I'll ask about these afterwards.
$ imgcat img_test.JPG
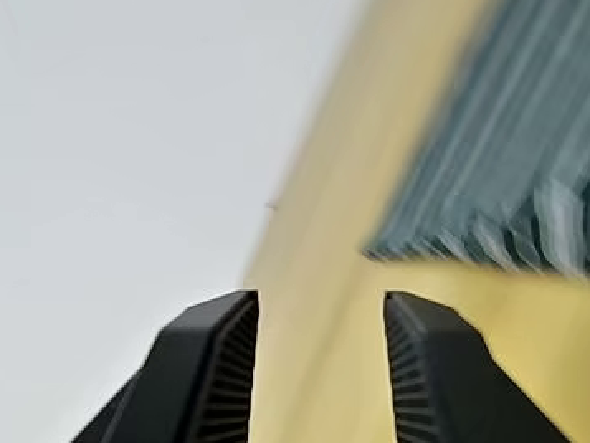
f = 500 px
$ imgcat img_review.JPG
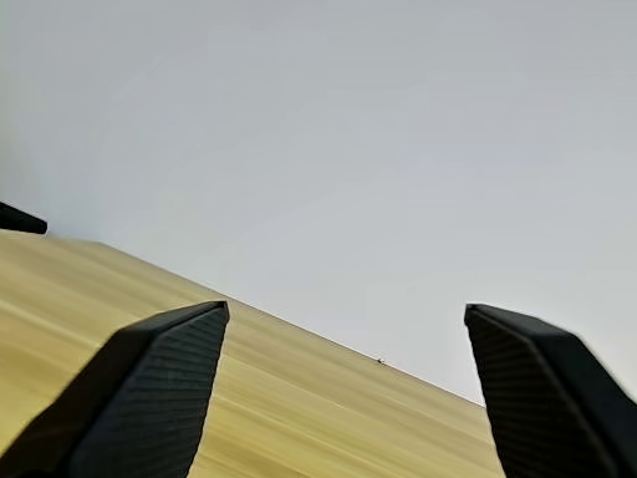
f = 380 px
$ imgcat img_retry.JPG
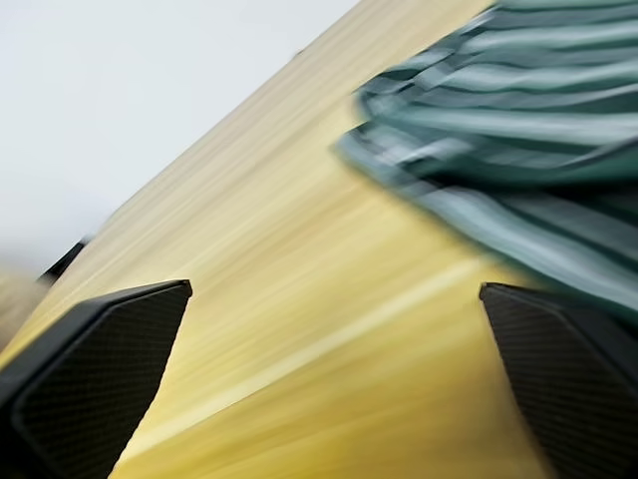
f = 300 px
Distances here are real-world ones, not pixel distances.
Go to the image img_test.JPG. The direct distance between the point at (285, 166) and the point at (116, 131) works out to 235 millimetres.
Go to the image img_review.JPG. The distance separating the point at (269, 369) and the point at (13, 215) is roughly 560 millimetres.
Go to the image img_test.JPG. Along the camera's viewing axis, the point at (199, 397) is 63 millimetres out.
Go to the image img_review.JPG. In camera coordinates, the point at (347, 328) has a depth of 654 millimetres.
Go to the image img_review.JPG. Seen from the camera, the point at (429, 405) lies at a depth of 578 millimetres.
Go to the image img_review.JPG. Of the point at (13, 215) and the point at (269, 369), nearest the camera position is the point at (269, 369).
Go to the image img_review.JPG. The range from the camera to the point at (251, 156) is 663 millimetres.
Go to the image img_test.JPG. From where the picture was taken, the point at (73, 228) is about 684 millimetres away.
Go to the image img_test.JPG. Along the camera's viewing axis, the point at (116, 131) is 683 millimetres out.
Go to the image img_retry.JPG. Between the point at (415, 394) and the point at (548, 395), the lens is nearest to the point at (548, 395).
